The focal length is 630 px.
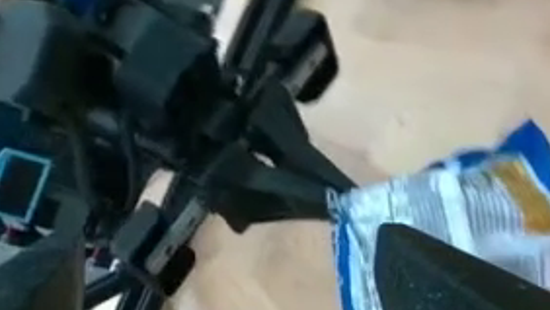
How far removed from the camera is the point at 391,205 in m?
0.271

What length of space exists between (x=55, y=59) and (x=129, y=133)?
0.192ft

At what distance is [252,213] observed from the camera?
359 mm

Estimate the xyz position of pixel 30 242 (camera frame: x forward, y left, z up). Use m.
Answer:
(2.672, 1.083, -0.391)

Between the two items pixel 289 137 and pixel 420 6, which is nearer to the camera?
pixel 289 137

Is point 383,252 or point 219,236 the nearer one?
point 383,252

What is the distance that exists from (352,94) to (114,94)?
239 mm

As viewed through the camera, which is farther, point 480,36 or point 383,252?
point 480,36

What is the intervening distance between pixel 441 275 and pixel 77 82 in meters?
0.291

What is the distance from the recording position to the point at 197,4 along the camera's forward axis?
314.7cm

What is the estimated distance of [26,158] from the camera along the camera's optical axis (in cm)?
254.5

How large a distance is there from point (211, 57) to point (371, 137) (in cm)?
20.5

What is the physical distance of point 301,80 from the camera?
0.388 m

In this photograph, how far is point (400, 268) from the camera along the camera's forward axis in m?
0.100

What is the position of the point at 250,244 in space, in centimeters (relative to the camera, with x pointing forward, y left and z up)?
(59.7, 2.5, -8.3)

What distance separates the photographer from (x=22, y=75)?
320 millimetres

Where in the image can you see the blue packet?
(490, 219)

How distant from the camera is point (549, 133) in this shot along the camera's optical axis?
0.384 metres
